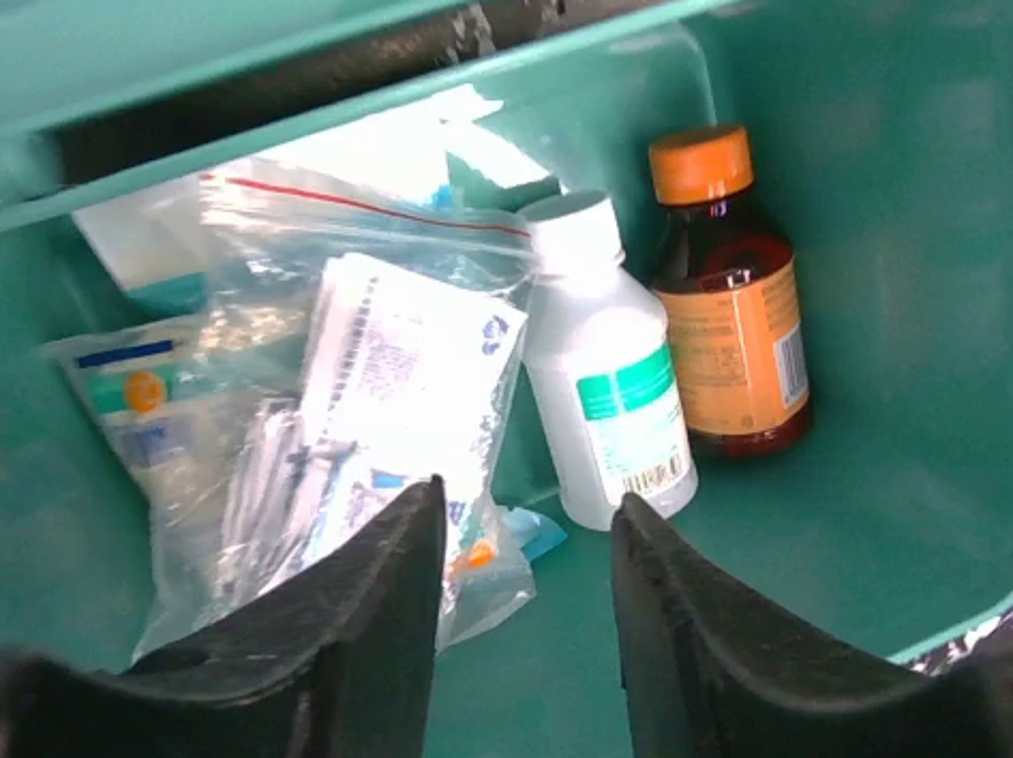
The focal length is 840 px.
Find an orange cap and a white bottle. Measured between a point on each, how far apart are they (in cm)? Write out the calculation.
Orange cap: at (701, 165), depth ≈ 23.7 cm
White bottle: at (600, 371), depth ≈ 23.7 cm
Gap in the image plane ≈ 6.5 cm
Depth gap = 23.7 - 23.7 = 0.0 cm
Distance = sqrt(gap in the image plane^2 + depth gap^2) = sqrt(6.5^2 + 0.0^2) = 6.5 cm
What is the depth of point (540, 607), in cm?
24.6
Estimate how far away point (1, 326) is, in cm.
18.3
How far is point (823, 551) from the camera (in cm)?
23.7
